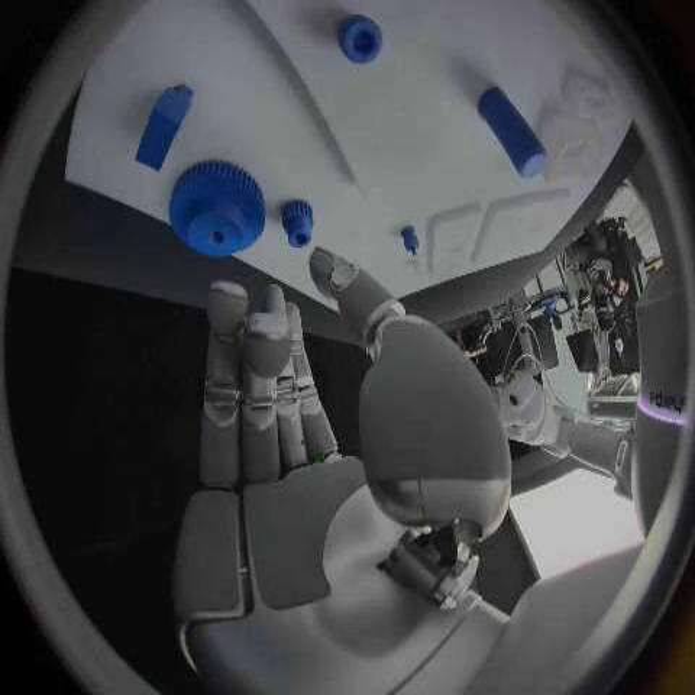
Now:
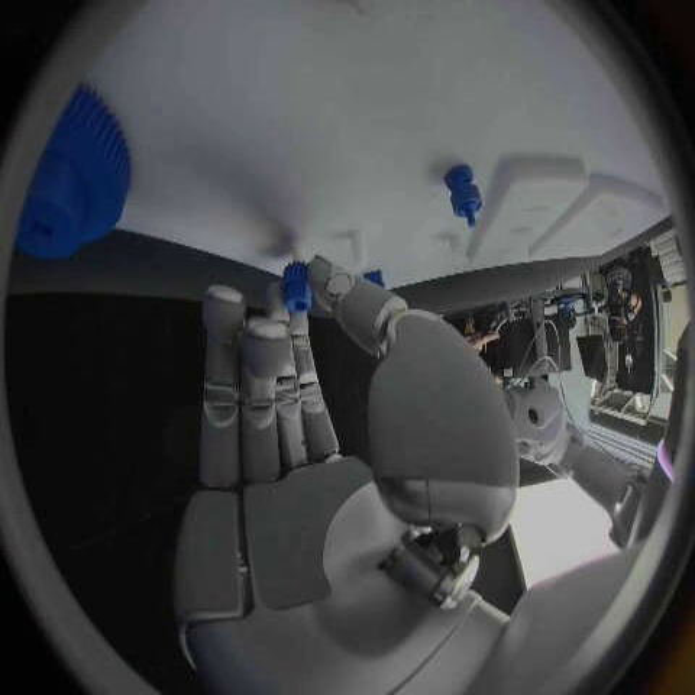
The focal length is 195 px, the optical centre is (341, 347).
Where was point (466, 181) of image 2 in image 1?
[410, 234]
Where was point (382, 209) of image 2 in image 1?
[370, 252]
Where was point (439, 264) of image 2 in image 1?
[411, 281]
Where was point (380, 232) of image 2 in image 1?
[370, 264]
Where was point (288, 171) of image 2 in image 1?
[327, 237]
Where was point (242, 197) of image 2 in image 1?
[302, 248]
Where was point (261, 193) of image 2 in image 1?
[312, 246]
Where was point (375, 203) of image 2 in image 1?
[367, 249]
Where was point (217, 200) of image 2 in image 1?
[289, 248]
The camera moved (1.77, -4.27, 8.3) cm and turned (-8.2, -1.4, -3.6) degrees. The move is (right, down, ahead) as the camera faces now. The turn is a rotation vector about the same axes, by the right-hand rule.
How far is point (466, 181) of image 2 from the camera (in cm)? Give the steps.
Same point in image 1: (410, 234)
Lens distortion: too large to triangulate
Depth: about 6.3 cm
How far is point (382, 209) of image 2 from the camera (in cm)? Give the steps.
Same point in image 1: (370, 252)
Lens distortion: too large to triangulate
Depth: about 9.5 cm
